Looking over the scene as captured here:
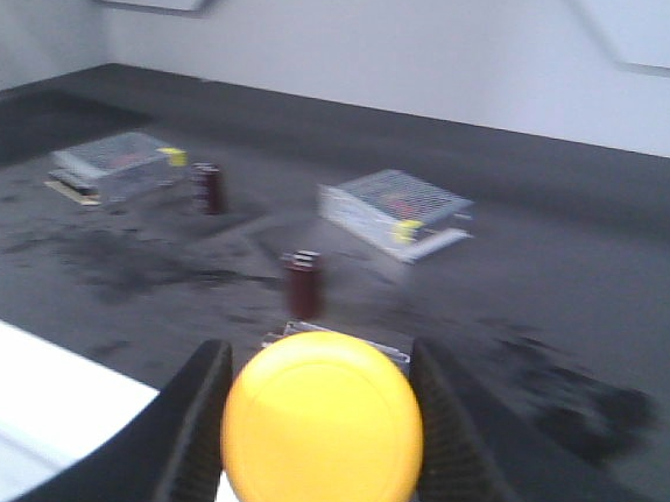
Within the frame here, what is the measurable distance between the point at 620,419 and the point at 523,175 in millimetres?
439

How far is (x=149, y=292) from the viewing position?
506 millimetres

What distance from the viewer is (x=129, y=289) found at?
0.508 m

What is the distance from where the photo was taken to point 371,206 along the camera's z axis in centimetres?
58.9

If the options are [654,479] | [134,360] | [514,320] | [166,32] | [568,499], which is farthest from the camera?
[166,32]

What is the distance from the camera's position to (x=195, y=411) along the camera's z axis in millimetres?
88

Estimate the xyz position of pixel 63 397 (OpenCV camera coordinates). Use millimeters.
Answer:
(-173, 94, 368)

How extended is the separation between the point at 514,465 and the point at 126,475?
1.90 inches

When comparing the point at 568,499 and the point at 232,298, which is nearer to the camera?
the point at 568,499

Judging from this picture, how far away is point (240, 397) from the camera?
104 millimetres

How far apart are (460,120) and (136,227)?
59.2cm

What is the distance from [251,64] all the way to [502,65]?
465 mm

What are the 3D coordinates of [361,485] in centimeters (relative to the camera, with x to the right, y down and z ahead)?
(0.5, 4.0, 10.1)

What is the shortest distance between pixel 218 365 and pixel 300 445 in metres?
0.020

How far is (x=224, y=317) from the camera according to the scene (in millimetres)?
481

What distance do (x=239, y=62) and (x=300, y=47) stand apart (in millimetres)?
138

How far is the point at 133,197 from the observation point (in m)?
0.664

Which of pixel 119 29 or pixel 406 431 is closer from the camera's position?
pixel 406 431

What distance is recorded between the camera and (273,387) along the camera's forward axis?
0.340 feet

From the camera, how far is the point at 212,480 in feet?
0.326

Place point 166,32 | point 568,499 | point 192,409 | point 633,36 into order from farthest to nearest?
point 166,32 > point 633,36 > point 192,409 > point 568,499

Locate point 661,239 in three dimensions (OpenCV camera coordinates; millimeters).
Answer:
(355, -13, 643)

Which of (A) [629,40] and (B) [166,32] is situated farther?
(B) [166,32]
